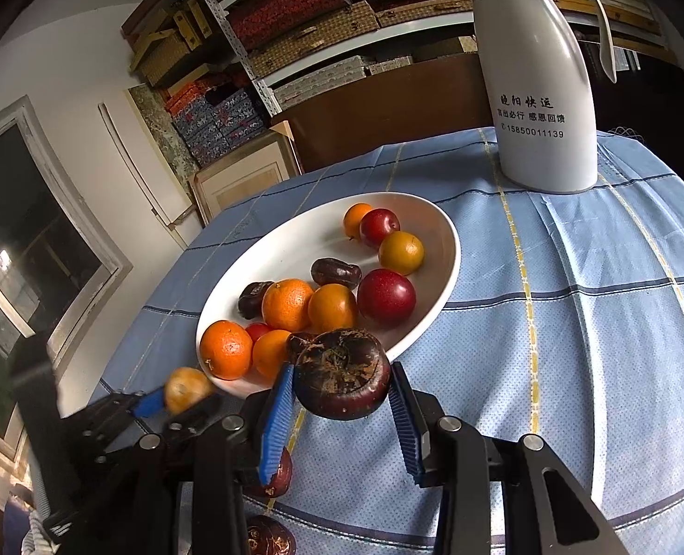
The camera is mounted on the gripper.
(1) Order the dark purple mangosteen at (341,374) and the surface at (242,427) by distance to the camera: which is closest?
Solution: surface at (242,427)
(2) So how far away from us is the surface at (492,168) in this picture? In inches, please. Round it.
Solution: 13
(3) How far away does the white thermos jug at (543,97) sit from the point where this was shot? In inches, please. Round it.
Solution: 7
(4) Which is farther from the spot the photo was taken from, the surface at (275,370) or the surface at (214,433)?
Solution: surface at (275,370)
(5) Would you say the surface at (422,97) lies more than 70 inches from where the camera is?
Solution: Nope
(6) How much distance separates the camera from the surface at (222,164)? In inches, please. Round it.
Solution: 49
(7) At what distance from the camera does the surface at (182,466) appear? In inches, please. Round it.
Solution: 2
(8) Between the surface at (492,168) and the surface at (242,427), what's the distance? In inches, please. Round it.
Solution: 16
